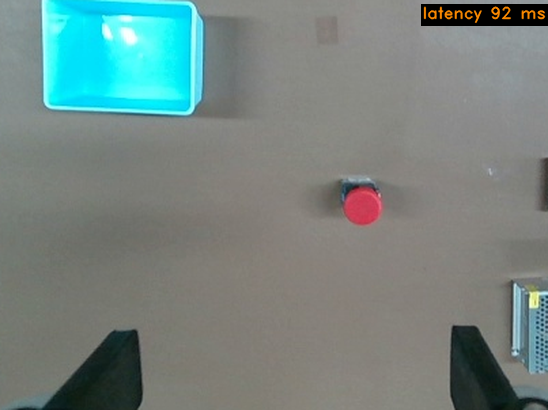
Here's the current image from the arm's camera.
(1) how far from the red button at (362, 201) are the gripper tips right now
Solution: 0.367 m
